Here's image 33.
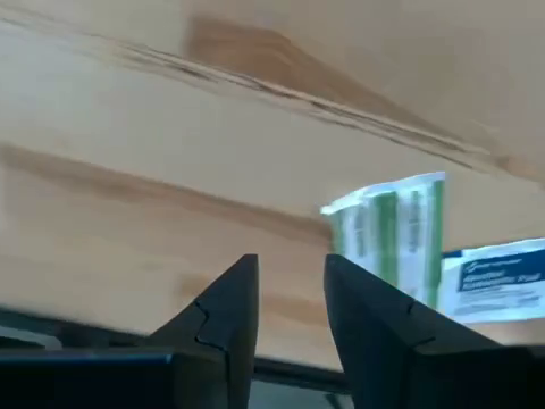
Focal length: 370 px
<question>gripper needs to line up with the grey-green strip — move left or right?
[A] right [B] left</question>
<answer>[A]</answer>
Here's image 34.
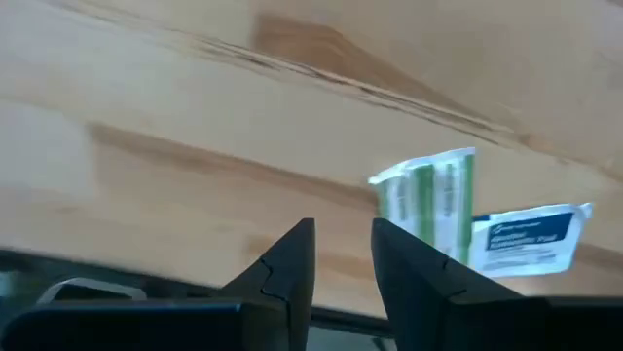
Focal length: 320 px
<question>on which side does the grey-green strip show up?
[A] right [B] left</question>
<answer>[A]</answer>
